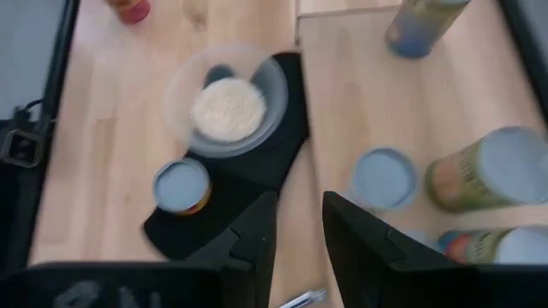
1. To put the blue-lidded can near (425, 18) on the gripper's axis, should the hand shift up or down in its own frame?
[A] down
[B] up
B
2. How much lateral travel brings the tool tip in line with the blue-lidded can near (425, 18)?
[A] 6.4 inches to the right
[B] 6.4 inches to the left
A
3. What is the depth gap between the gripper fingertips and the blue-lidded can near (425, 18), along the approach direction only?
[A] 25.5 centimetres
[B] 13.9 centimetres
A
